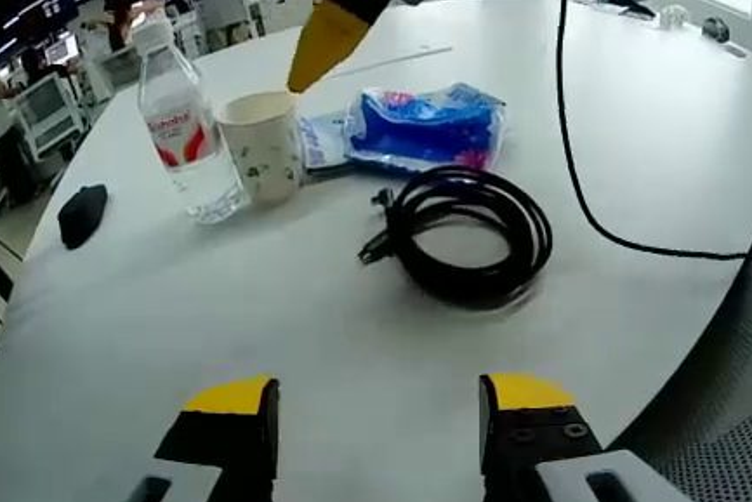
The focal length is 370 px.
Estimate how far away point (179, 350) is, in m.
0.204
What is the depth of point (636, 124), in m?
0.356
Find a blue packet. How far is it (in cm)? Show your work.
Position in the image: (396, 132)
Endpoints: (344, 133), (502, 125)
Size in pixels = sqrt((502 - 344)^2 + (133 - 125)^2) = 158 px
True size: about 14.2 cm
Distance = focal length * true size / size in pixels = 370 * 14.2 / 158 = 33.3 cm
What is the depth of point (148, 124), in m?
0.231
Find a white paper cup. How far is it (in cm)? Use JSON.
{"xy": [257, 124], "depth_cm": 25.4}
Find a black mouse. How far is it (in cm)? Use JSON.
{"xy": [80, 216], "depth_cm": 30.8}
